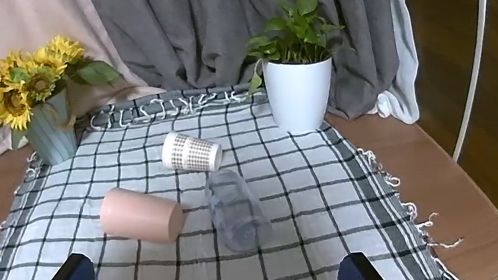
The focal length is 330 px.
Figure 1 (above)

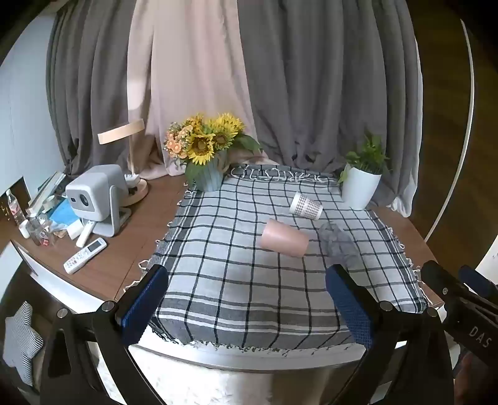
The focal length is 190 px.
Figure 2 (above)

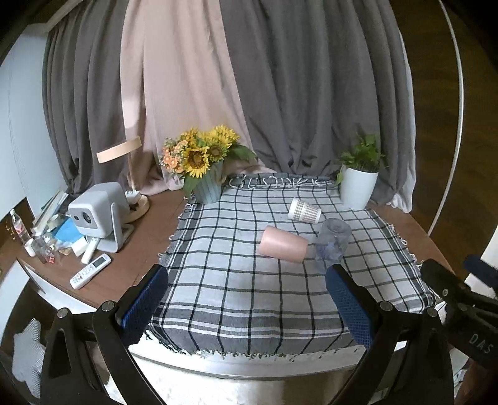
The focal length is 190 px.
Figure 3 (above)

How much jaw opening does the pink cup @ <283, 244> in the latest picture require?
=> 0.067 meters
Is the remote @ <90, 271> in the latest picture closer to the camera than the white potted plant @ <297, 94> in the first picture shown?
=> yep
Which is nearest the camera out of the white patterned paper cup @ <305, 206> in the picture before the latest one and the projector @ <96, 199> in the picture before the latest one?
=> the projector
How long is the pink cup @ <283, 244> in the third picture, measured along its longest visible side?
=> 0.109 meters
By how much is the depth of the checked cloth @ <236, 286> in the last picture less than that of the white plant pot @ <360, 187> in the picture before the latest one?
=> 0.173 meters
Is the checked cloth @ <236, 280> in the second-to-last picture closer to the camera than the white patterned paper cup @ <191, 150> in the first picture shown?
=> yep
